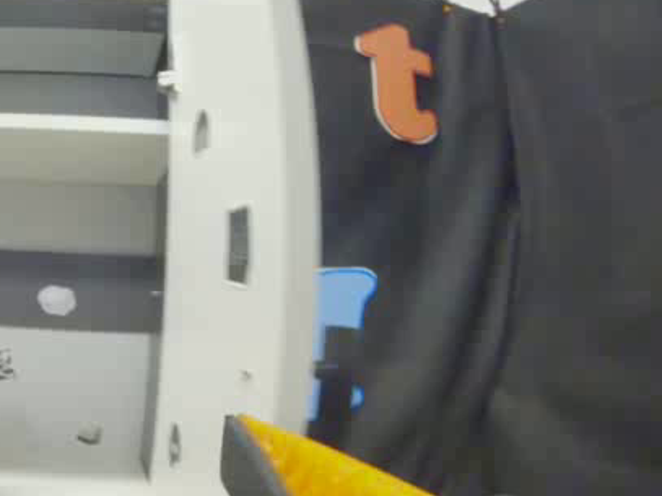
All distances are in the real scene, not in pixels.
What distance is there between the spot at 210,78 and the spot at 365,368?
Estimated: 68.3 centimetres.
Estimate the camera's range to the spot at 218,251.
I'd estimate 29.3 centimetres.
Guess how far the spot at 370,287 is from the lens.
89.3 centimetres from the camera.
Give the depth of the spot at 514,87 relative to the camera.
I'd estimate 106.4 centimetres.
Compute the depth of the spot at 321,353 in camera coordinates.
Somewhere near 84.7 centimetres.
Estimate depth: the spot at 365,368.
88.5 centimetres, roughly.
